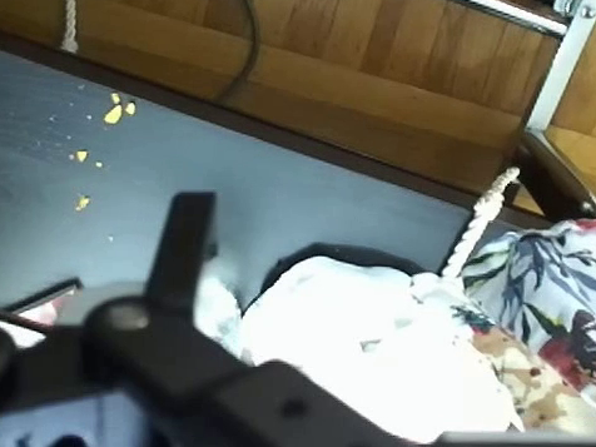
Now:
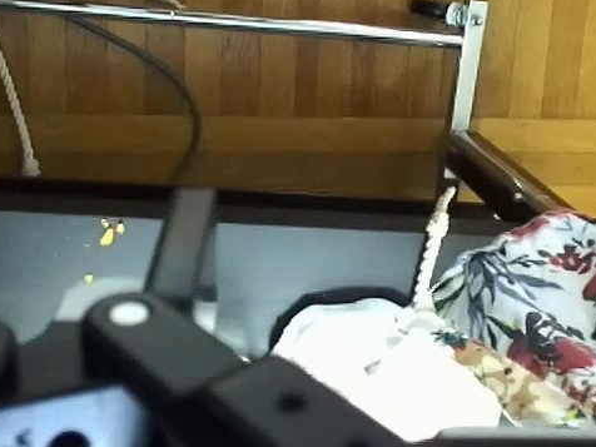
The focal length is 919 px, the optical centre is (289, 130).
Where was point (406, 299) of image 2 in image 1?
[430, 273]
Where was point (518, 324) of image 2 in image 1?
[563, 320]
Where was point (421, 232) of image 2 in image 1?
[467, 209]
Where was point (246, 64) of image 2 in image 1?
[322, 1]
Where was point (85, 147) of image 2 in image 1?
[131, 44]
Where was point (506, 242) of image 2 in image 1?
[568, 231]
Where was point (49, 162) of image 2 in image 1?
[88, 46]
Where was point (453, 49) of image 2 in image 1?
[553, 39]
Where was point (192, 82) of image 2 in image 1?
[261, 5]
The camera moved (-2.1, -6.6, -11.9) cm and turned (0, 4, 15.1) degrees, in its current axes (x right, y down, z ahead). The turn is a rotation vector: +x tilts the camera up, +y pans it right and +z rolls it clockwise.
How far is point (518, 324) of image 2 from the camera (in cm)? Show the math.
Same point in image 1: (563, 320)
Lens distortion: small
Corrected for the turn = (563, 320) rotated by (0, -4, -15.1) degrees = (534, 248)
Disparity in y = 248 - 324 = -76 px
Pixels from centre = 248 - 130 = 118 px
Depth = (focal length * move down - pixels from centre * move ahead) / disparity = (919 * (-6.6) - 118 * (-11.9)) / (-76) = (-6065.4 - (-1404.2)) / (-76) = -4661.2 / (-76) = 61.3 cm
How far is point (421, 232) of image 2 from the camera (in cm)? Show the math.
Same point in image 1: (467, 209)
Lens distortion: small
Corrected for the turn = (467, 209) rotated by (0, -4, -15.1) degrees = (416, 168)
Disparity in y = 168 - 232 = -64 px
Pixels from centre = 168 - 130 = 38 px
Depth = (focal length * move down - pixels from centre * move ahead) / disparity = (919 * (-6.6) - 38 * (-11.9)) / (-64) = (-6065.4 - (-452.2)) / (-64) = -5613.2 / (-64) = 87.7 cm
